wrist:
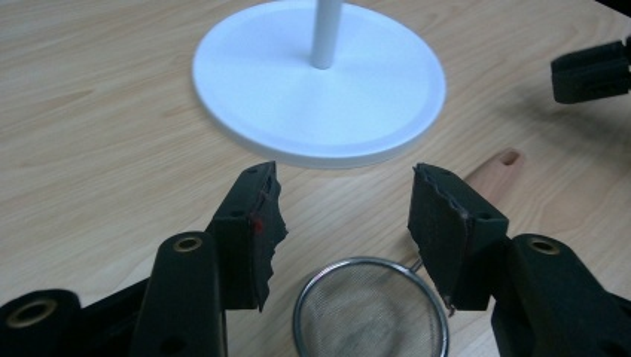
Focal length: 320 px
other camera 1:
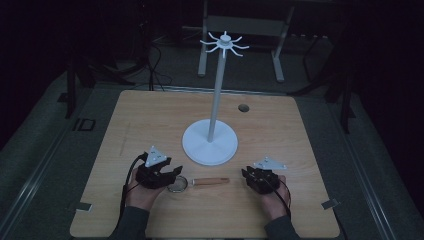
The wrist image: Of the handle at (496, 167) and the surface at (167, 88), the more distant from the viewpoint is the surface at (167, 88).
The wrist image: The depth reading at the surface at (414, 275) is 17.5 cm.
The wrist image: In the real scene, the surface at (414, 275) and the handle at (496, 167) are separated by 10.0 cm, point to point.
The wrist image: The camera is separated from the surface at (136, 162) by 21.5 cm.
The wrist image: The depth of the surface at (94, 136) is 22.5 cm.
